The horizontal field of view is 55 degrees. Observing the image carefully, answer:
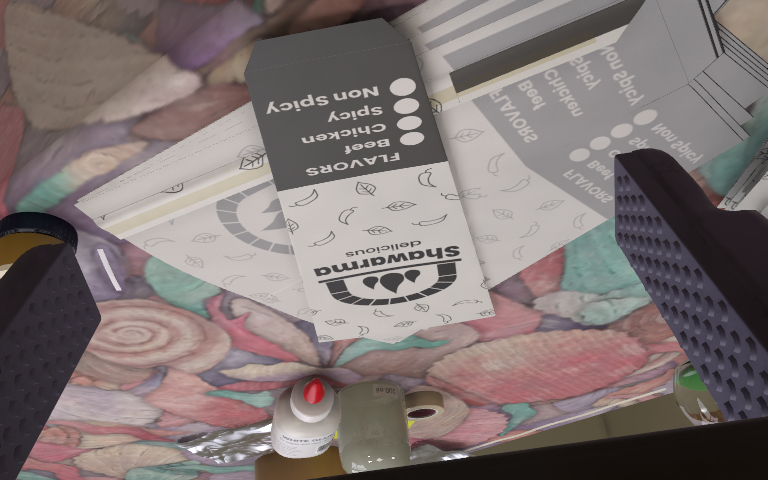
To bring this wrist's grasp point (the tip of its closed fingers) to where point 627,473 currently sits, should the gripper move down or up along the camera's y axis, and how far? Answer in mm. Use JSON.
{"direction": "down", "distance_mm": 19}

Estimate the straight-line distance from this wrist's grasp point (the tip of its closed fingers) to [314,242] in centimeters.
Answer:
20.4

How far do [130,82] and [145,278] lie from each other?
0.431 feet

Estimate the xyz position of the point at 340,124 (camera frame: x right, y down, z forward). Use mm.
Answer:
(-17, -44, 279)

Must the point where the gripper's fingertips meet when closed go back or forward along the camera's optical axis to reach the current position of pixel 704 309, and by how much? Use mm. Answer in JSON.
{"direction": "back", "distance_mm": 46}

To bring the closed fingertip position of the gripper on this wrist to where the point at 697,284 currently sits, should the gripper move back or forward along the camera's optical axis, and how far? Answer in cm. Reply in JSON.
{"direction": "back", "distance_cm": 4.5}

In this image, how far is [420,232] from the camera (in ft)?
1.179

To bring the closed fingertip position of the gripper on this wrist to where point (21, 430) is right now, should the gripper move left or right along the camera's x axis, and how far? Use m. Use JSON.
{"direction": "left", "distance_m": 0.053}

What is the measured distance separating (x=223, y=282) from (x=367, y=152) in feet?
0.429

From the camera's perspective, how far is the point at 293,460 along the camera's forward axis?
652 millimetres

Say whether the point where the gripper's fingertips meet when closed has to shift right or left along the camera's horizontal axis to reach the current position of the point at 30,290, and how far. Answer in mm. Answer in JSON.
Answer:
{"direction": "left", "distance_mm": 57}

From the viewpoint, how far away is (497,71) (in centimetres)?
26.8

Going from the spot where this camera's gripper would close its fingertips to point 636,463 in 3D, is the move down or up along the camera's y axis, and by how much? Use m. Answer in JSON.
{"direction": "down", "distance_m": 0.019}

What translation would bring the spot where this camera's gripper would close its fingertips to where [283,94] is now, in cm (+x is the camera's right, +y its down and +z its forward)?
(-2.7, -5.2, 10.8)

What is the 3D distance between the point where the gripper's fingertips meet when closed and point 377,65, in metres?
0.117

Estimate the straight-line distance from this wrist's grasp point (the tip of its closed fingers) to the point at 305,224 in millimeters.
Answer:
189

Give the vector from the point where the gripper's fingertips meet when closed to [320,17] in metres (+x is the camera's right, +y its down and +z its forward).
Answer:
(-0.013, -0.074, 0.091)

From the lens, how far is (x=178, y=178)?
30.6 centimetres

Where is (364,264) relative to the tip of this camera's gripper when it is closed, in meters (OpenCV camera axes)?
(-0.002, 0.013, 0.229)

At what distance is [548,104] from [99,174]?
0.184m
